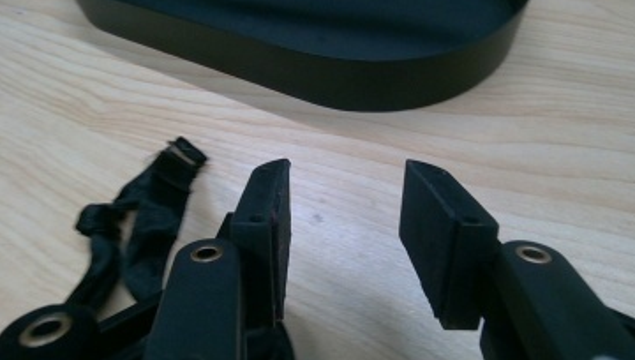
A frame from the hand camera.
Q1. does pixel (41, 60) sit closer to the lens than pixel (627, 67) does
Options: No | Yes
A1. No

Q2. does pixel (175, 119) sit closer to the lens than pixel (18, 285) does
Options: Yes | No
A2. No

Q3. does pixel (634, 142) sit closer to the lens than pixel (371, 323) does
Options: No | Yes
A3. No

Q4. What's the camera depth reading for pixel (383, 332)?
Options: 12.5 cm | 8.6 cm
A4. 12.5 cm

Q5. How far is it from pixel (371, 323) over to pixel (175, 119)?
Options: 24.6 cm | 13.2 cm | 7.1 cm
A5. 13.2 cm

